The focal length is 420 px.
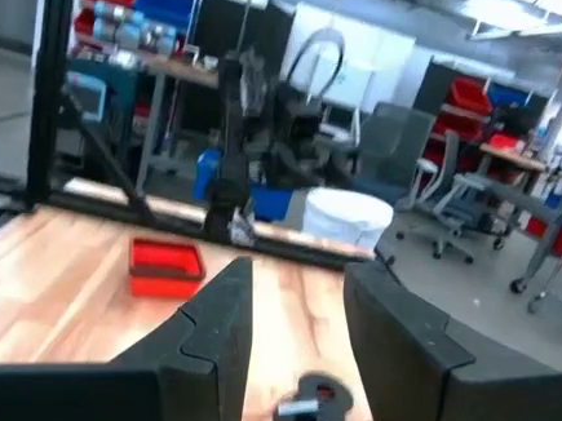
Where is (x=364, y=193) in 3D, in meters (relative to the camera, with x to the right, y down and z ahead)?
(0.570, -0.120, 2.903)

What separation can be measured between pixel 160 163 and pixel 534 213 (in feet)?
9.385

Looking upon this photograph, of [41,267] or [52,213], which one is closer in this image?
[41,267]

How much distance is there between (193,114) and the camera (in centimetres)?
335.5

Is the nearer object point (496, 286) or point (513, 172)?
point (496, 286)

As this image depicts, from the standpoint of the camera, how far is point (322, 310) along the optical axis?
737mm

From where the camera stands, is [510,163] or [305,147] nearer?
[305,147]

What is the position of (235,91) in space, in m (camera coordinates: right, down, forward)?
(-0.090, -0.237, 0.826)

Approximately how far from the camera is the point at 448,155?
11.497 feet

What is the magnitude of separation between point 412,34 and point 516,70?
1268 millimetres

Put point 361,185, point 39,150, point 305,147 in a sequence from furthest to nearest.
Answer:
1. point 361,185
2. point 39,150
3. point 305,147

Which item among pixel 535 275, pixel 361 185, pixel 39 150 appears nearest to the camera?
pixel 39 150

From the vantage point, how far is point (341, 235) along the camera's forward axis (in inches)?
78.99

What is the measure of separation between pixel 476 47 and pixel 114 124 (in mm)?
4225

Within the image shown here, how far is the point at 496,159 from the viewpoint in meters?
3.805

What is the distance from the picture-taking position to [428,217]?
161.97 inches

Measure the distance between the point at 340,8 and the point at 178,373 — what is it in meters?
5.312

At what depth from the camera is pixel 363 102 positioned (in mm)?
4450

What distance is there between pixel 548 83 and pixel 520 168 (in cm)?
193.7

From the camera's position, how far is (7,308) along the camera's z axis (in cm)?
51.7

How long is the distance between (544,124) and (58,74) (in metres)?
4.768

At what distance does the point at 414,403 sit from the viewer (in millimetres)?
70

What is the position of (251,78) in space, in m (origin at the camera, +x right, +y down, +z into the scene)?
(-0.057, -0.250, 0.789)
